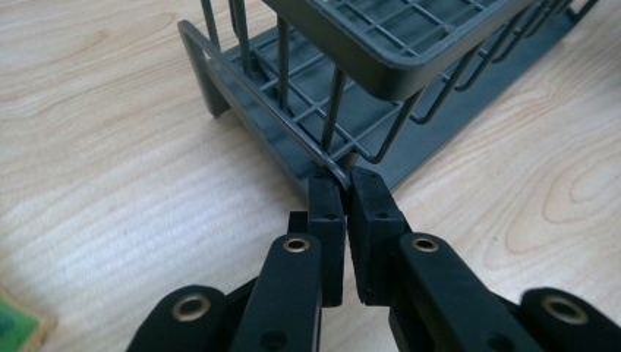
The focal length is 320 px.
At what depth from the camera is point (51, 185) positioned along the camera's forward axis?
0.473ft

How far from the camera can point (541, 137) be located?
0.599 ft

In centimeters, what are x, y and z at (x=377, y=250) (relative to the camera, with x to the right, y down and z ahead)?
(1.6, 1.8, 7.7)

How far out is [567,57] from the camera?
0.218 meters

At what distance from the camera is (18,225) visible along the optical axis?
5.31 inches

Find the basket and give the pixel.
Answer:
(396, 59)

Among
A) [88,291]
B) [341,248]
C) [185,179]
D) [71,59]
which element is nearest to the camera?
[341,248]

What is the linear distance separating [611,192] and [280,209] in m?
0.176

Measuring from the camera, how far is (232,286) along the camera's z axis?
0.131m

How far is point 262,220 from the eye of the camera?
14.6 cm

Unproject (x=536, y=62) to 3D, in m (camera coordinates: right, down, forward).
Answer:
(0.145, -0.073, 0.202)

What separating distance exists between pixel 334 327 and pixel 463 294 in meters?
0.085

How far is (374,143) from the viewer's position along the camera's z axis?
0.146 metres

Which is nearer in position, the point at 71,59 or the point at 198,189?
the point at 198,189

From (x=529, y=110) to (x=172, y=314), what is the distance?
217 mm

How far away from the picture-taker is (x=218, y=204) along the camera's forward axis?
14.7 centimetres

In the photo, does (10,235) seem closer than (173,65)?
Yes
